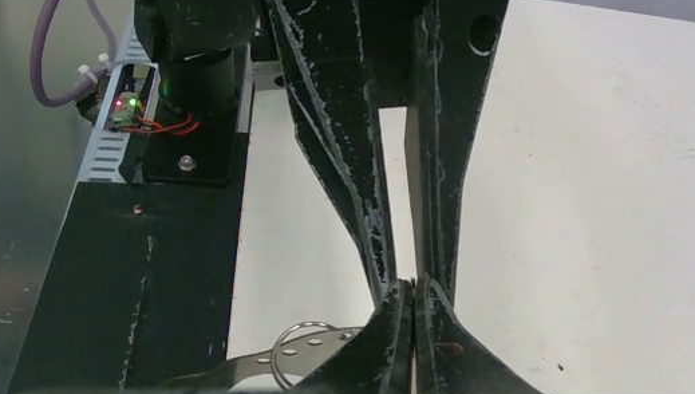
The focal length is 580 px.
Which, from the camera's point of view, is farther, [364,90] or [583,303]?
[583,303]

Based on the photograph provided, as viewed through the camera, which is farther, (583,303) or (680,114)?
(680,114)

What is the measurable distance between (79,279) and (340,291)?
0.185 metres

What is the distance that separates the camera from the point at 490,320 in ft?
1.449

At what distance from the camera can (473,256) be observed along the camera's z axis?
0.477 meters

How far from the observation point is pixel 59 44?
0.584m

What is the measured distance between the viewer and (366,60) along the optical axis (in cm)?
14.2

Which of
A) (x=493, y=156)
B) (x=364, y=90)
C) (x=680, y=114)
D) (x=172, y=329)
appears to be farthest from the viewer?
(x=680, y=114)

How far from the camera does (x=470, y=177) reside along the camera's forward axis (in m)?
0.533

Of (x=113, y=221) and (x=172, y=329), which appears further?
(x=113, y=221)

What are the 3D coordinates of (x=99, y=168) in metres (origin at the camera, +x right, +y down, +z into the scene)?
(-0.198, -0.023, 0.496)

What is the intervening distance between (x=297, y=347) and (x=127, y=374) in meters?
0.110

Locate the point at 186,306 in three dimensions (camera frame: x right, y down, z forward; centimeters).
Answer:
(-11.3, 7.8, 42.7)

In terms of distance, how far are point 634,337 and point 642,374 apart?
3.3 centimetres

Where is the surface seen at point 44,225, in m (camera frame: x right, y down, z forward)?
(-0.222, 0.022, 0.457)

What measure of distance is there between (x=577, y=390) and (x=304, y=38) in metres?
0.378

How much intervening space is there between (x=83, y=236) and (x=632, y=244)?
460mm

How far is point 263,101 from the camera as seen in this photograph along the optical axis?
0.565 meters

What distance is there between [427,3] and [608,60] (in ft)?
2.043

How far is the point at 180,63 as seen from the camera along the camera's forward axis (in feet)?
1.614

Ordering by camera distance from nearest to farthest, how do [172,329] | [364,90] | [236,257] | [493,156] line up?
[364,90] → [172,329] → [236,257] → [493,156]

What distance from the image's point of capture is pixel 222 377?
1.292ft

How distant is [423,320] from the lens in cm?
10.9
